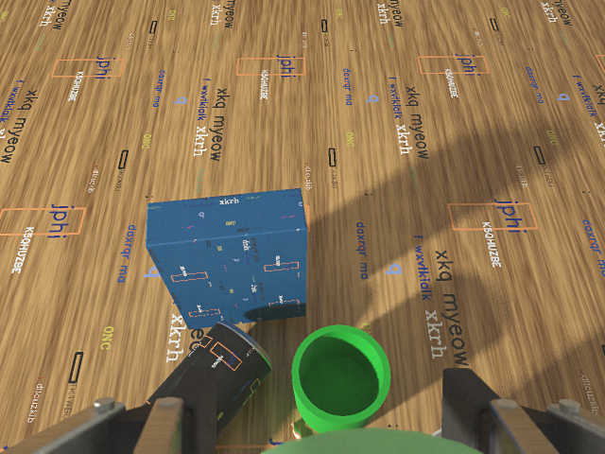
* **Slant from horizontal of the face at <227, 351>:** 2°
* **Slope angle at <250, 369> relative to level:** 47°
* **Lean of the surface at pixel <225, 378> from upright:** 63°
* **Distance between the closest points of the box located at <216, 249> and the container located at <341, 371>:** 0.033 meters
